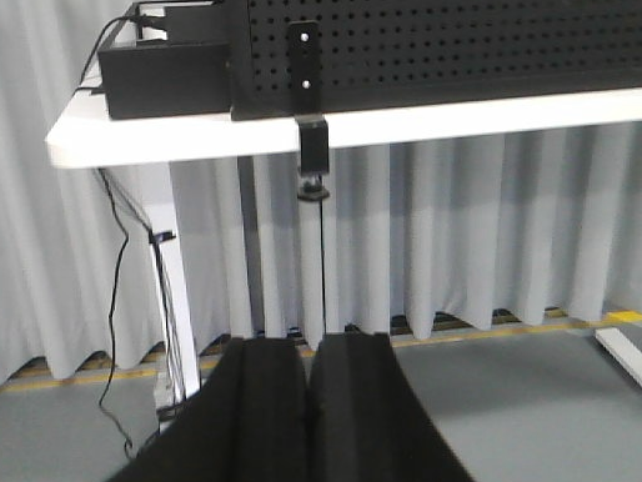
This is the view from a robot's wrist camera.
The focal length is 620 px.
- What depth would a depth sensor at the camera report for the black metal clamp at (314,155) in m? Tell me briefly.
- I'd say 0.62m.
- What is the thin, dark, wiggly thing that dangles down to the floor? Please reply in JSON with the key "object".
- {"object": "black cable"}
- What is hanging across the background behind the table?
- It is a pale, pleated curtain.
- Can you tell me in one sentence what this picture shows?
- A white table holding a black box and a black perforated panel stands on a grey floor in front of pale curtains, with dark gripper fingers at the bottom of the view.
